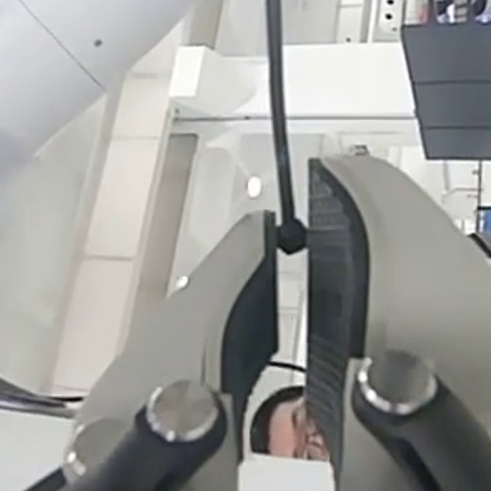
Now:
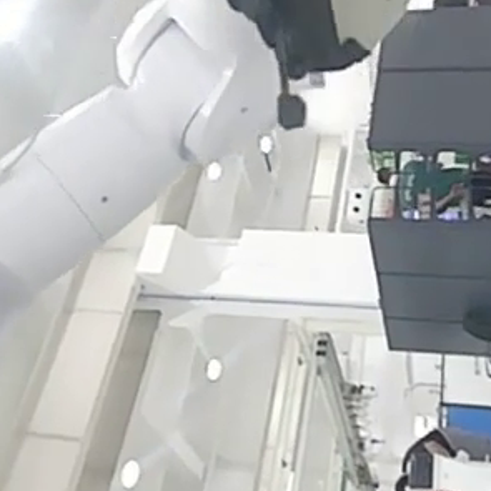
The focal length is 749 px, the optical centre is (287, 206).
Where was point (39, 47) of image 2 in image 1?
out of view
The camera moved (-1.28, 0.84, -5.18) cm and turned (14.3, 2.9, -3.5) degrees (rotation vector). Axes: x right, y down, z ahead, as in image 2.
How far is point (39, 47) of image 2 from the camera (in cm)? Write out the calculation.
Match in image 1: out of view, so can't triangulate
Depth by eye ≈ 515.0 cm
